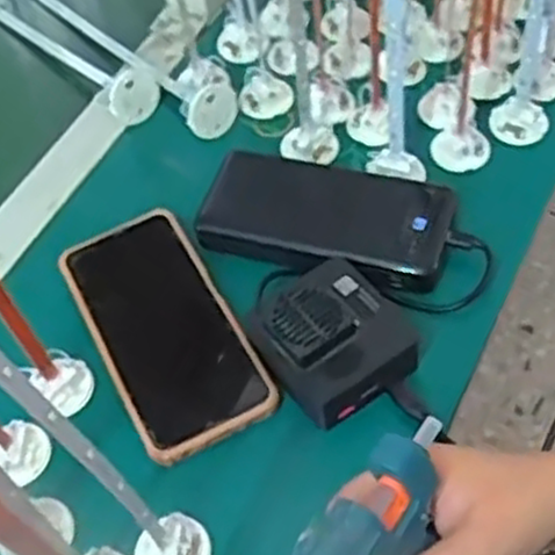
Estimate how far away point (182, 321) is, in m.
0.506
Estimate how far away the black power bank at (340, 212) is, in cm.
55.0
